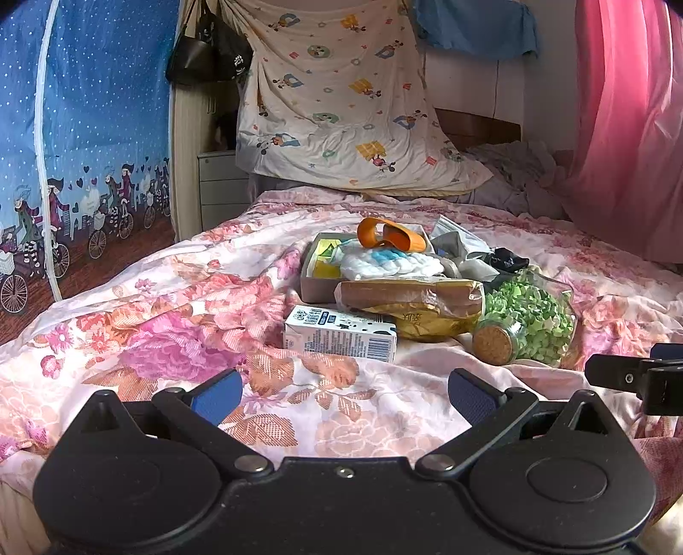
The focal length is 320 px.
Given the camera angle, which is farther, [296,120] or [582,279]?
[296,120]

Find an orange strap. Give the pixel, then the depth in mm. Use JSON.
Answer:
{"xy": [391, 235], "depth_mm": 435}

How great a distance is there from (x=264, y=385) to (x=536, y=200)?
1.375 metres

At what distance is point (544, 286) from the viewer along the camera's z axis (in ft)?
1.176

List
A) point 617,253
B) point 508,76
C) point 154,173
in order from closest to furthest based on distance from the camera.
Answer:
point 617,253 → point 154,173 → point 508,76

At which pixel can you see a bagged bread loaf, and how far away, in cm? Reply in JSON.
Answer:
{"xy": [410, 295], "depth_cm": 33.5}

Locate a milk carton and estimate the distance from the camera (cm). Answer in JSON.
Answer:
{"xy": [340, 335], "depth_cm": 31.4}

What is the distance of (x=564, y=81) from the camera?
1.197 metres

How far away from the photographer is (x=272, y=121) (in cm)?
131.0

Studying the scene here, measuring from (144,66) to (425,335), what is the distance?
1.469 metres

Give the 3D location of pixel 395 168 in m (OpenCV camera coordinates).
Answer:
(0.196, -0.498, 1.192)

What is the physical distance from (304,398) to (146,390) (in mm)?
133

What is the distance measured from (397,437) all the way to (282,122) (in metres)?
1.453

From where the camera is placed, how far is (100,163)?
763 mm

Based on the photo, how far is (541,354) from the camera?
30.9 centimetres

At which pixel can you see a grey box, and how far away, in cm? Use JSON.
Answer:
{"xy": [318, 286], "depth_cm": 43.2}

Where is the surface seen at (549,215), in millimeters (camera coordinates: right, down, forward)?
(881, -344, 1159)

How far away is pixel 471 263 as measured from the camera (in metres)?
0.406

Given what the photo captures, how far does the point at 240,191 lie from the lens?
5.161ft

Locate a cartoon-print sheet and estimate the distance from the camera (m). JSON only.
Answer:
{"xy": [342, 107], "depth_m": 1.445}

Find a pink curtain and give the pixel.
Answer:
(623, 107)

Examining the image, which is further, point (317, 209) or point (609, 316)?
point (317, 209)

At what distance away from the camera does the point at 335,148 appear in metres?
1.229
